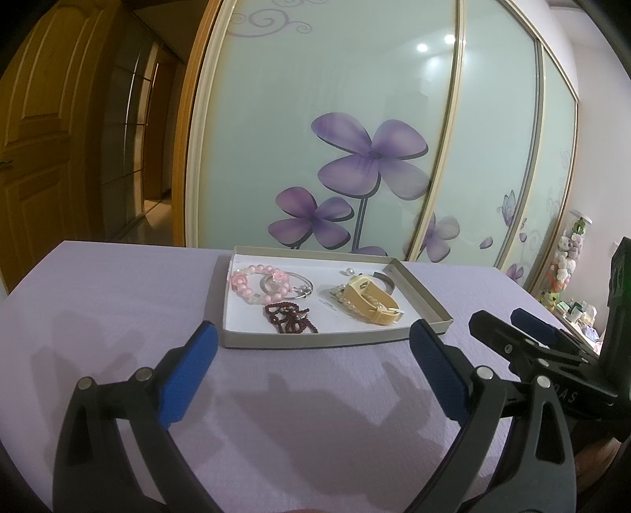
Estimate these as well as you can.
(1) Order the point at column 445, row 317 and the point at column 173, row 250 by distance to the camera: which is closest?
Solution: That would be the point at column 445, row 317.
(2) Which has the larger depth value, the point at column 213, row 307 or the point at column 240, row 149?
Solution: The point at column 240, row 149 is more distant.
(3) How much distance lies between the point at column 191, row 68 and the point at column 240, row 149, point to point?
Solution: About 29.8 cm, straight-line.
(4) Measured from the camera, is the point at column 266, row 122 farther than the point at column 485, row 106?
Solution: No
